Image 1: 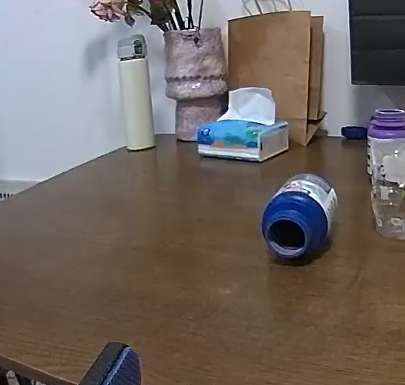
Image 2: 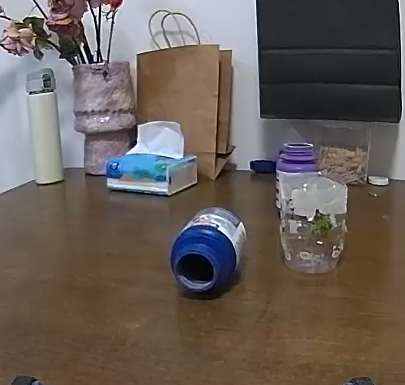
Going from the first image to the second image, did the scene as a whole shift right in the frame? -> No
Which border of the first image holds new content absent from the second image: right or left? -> Left
